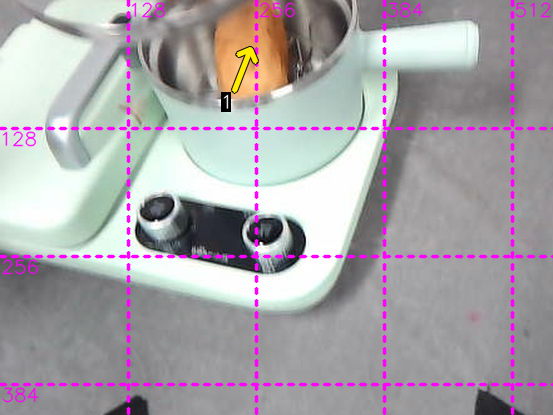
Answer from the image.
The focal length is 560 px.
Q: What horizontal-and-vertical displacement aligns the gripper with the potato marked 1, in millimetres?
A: 42 left, 77 up
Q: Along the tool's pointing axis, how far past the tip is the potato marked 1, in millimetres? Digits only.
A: 311
